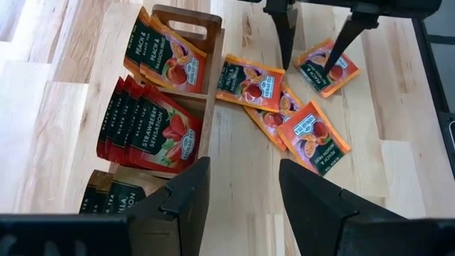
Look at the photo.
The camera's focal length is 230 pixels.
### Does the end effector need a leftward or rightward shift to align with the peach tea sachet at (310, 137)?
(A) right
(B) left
(A) right

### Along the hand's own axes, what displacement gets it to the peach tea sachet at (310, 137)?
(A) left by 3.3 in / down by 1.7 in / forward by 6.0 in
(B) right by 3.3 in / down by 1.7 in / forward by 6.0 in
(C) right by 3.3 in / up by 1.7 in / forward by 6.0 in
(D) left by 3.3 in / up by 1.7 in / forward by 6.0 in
(B) right by 3.3 in / down by 1.7 in / forward by 6.0 in

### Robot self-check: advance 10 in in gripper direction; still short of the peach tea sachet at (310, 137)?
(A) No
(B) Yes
(A) No

